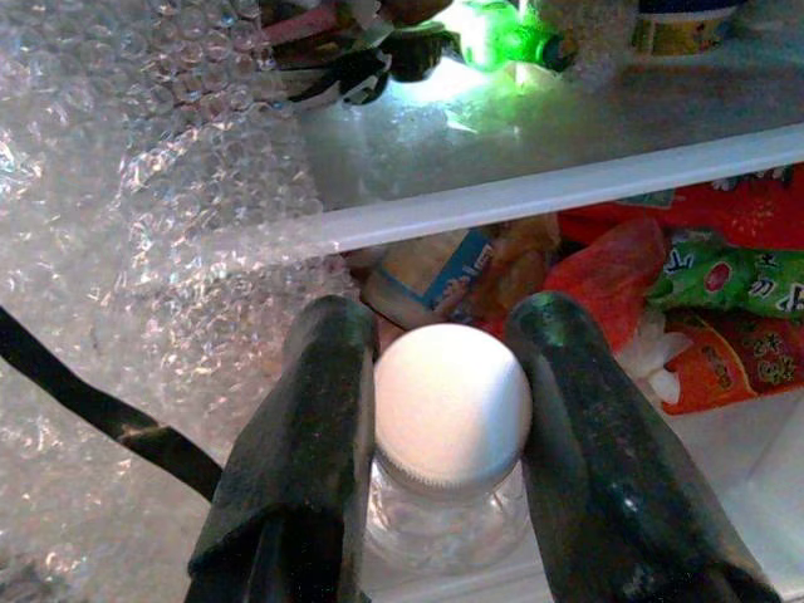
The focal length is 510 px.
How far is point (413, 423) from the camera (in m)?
0.078
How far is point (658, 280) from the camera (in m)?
0.383
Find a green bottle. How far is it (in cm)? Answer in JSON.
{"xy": [498, 37], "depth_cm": 46.9}
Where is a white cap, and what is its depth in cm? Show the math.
Position in the image: (454, 392)
Edge pixels: (453, 324), (453, 491)
Apparent size = 491 - 324 = 167 px
Actual size ≈ 2.7 cm
Distance from the camera = focal length * actual size / apparent size = 510 * 2.7 / 167 = 8.2 cm
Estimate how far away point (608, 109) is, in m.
0.390
